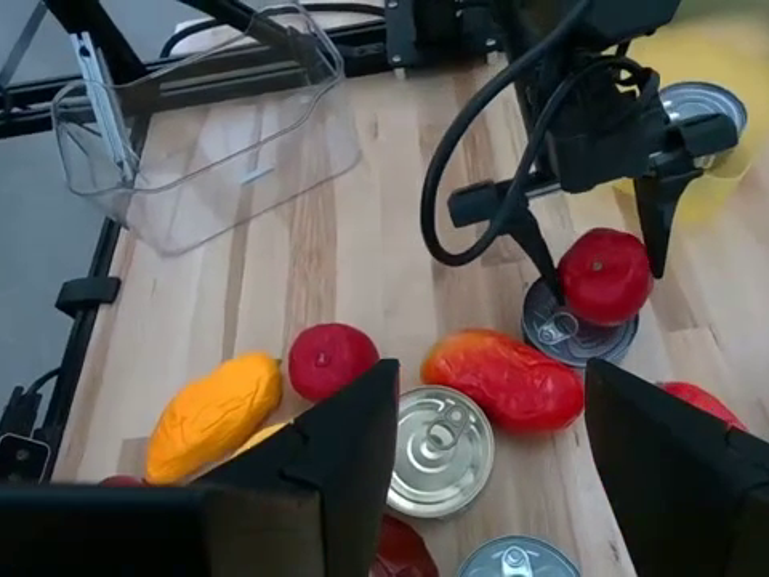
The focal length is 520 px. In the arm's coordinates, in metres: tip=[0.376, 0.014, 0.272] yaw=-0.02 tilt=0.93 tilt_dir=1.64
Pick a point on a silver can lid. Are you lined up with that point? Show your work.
Silver can lid: pixel (579, 335)
Where the gripper would land if it went straight down: (512, 540)
Error right in the picture ≈ 0.058 m
Error up in the picture ≈ 0.136 m
Picture right, in the arm's axes = (cos(yaw), sin(yaw)) = (cos(-0.02), sin(-0.02)) = (1.000, -0.020)
Picture up, in the arm's axes = (-sin(yaw), cos(yaw)) = (0.020, 1.000)
Move = error right * picture right + error up * picture up = 0.058 * (1.000, -0.020) + 0.136 * (0.020, 1.000) = (0.061, 0.135) m
Goal = tip + move = (0.376, 0.014) + (0.061, 0.135) = (0.437, 0.149) m
Length of the move = sqrt(0.061^2 + 0.135^2) = 0.148 m
Lined up (within 0.02 m)? 0.148 >= 0.02, so no
